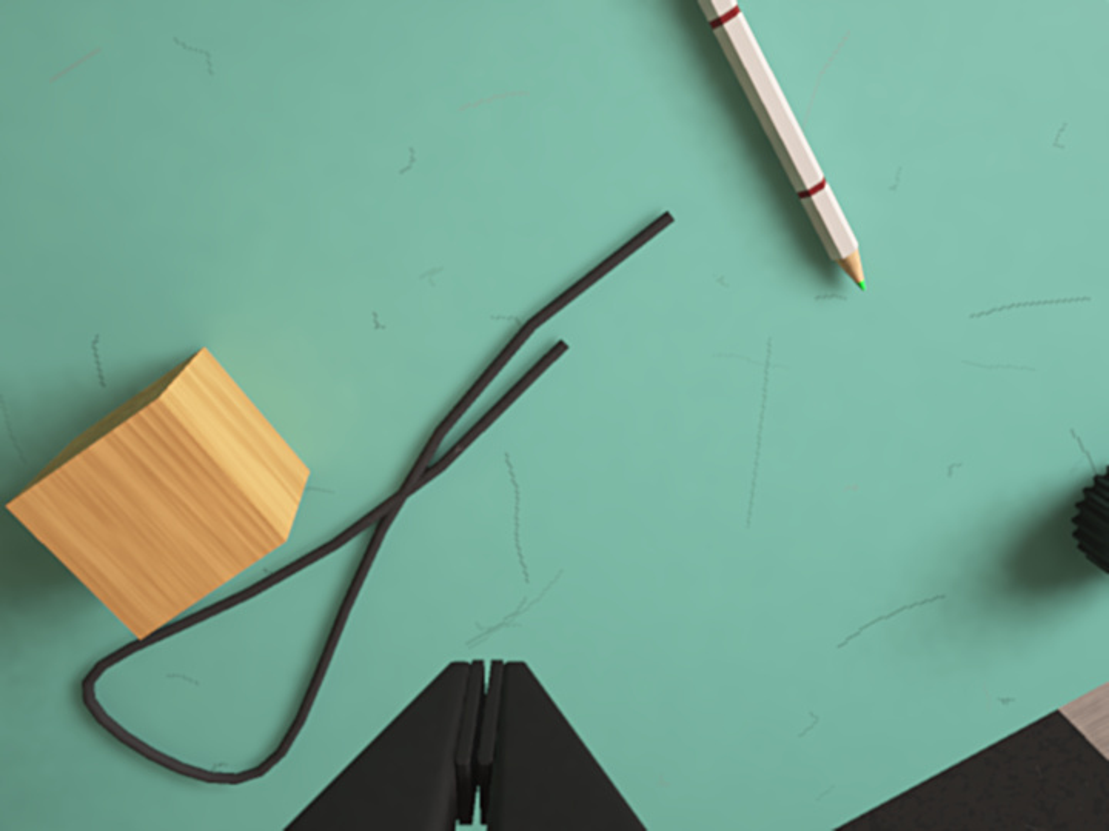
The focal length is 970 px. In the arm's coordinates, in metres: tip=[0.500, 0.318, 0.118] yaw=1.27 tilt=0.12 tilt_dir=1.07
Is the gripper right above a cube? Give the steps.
Cube: pixel (167, 494)
Going straight down, the gripper lands at: (470, 443)
Offset right in the image ≈ -0.063 m
Offset up in the image ≈ 0.007 m (measured parallel to the ground, though from here the point appears below the landing spot)
Image right, in the arm's axes = (cos(yaw), sin(yaw)) = (cos(1.27), sin(1.27)) = (0.296, 0.955)
Image up, in the arm's axes = (-sin(yaw), cos(yaw)) = (-0.955, 0.296)
Move = offset right × image right + offset up × image up = -0.063 × (0.296, 0.955) + 0.007 × (-0.955, 0.296) = (-0.025, -0.058) m
Goal = tip + move = (0.500, 0.318) + (-0.025, -0.058) = (0.475, 0.260) m
Distance to move = √((-0.025)² + (-0.058)²) = 0.063 m
Lined up (within 0.02 m)? 0.063 ≥ 0.02, so no
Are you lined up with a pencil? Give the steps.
Pencil: pixel (784, 133)
Going straight down, the gripper lands at: (470, 443)
Offset right in the image ≈ 0.073 m
Offset up in the image ≈ 0.074 m
Image right, in the arm's axes = (cos(yaw), sin(yaw)) = (cos(1.27), sin(1.27)) = (0.296, 0.955)
Image up, in the arm's axes = (-sin(yaw), cos(yaw)) = (-0.955, 0.296)
Move = offset right × image right + offset up × image up = 0.073 × (0.296, 0.955) + 0.074 × (-0.955, 0.296) = (-0.049, 0.092) m
Goal = tip + move = (0.500, 0.318) + (-0.049, 0.092) = (0.451, 0.410) m
Distance to move = √((-0.049)² + 0.092²) = 0.104 m
Lined up (within 0.02 m)? 0.104 ≥ 0.02, so no
